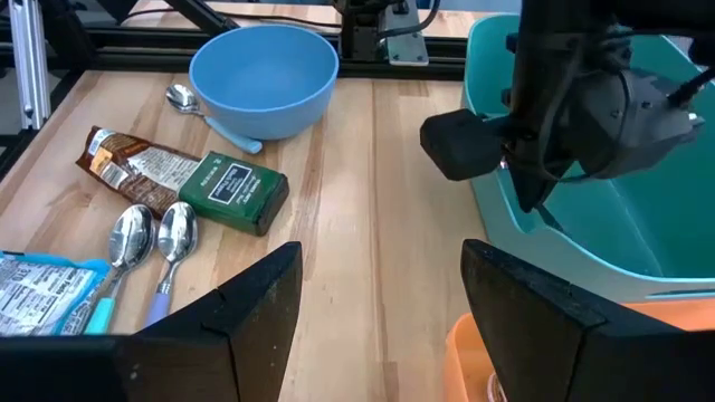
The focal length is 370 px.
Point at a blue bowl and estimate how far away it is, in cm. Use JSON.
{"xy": [264, 67], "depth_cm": 42.7}
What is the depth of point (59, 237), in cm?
32.4
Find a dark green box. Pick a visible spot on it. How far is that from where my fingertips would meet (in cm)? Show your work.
Where the fingertips would meet: pixel (390, 260), depth ≈ 10.9 cm
Dark green box: pixel (235, 191), depth ≈ 32.7 cm
Ahead = object depth − fingertip depth = 32.7 − 10.9 = 21.8 cm
Right of the fingertips ≈ -11.9 cm
Down from the fingertips ≈ -2.5 cm
Distance = √(ahead² + right² + down²) = √(21.8² + (-11.9)² + (-2.5)²) = 25.0 cm
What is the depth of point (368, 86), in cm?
46.4
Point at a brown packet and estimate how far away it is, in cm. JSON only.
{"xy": [140, 168], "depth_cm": 35.2}
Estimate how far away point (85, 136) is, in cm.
39.9
